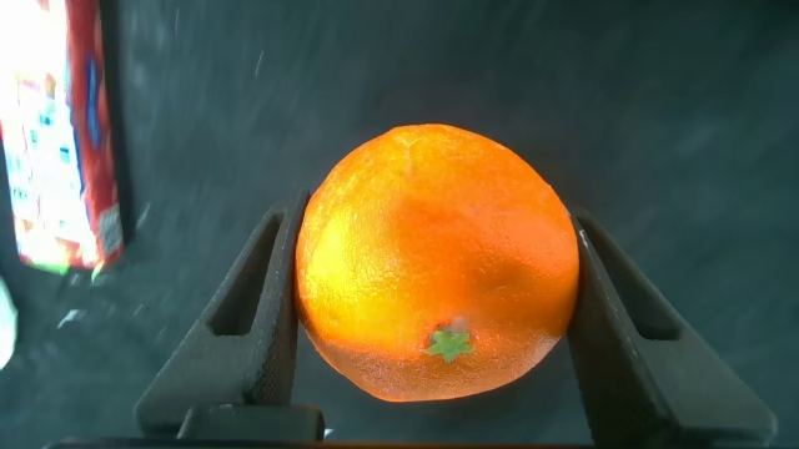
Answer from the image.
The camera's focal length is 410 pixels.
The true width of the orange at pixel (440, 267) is 6.6 centimeters.
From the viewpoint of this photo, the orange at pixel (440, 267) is 8.2 centimeters away.
